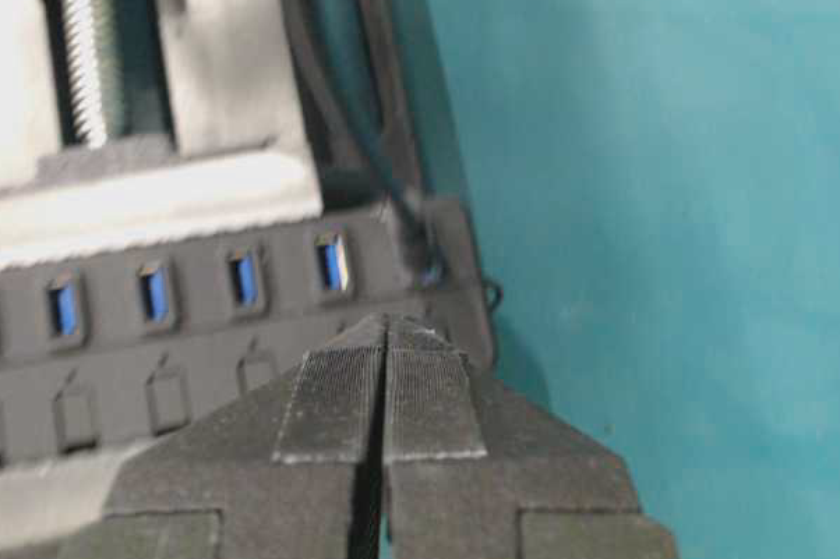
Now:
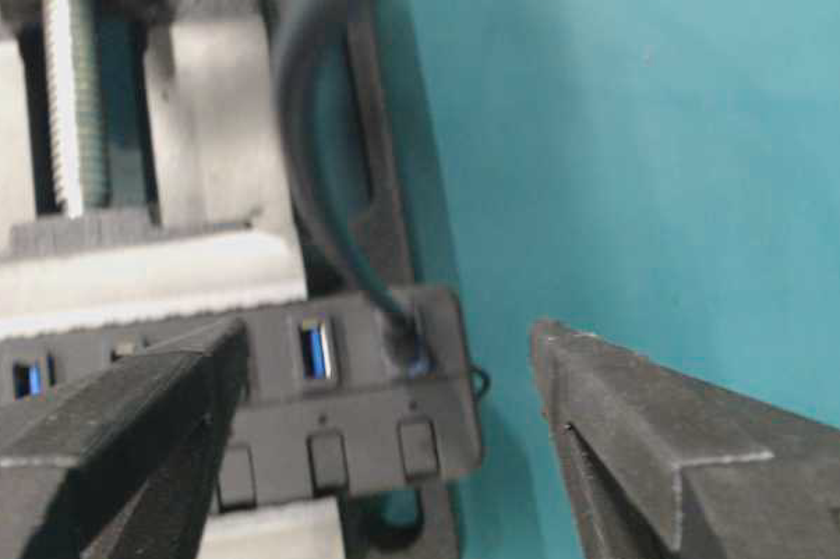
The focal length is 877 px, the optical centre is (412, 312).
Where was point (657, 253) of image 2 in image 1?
[666, 171]
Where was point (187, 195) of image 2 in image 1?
[204, 122]
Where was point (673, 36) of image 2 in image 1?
out of view
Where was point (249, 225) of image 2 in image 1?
[264, 146]
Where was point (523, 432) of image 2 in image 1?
[538, 349]
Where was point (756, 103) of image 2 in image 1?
[762, 20]
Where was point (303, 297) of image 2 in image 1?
[317, 214]
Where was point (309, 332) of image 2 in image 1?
[325, 247]
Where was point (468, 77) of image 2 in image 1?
[474, 5]
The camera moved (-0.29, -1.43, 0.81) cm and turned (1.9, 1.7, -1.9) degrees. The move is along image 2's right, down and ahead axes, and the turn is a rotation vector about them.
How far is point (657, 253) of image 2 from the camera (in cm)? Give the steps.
Match in image 1: (666, 171)
Lens distortion: small
Without the rotation = (666, 171) rotated by (-1.9, -1.7, 1.9) degrees = (641, 210)
Disparity in y = 210 - 253 = -43 px
Pixels from centre = 210 - 312 = -102 px
Depth = (focal length * move down - pixels from centre * move ahead) / disparity = (877 * (-1.43) - (-102) * 0.81) / (-43) = (-1254.11 - (-82.62)) / (-43) = -1171.49 / (-43) = 27.2 cm
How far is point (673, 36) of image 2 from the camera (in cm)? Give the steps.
Match in image 1: out of view, so can't triangulate
Estimated depth ~ 28.8 cm
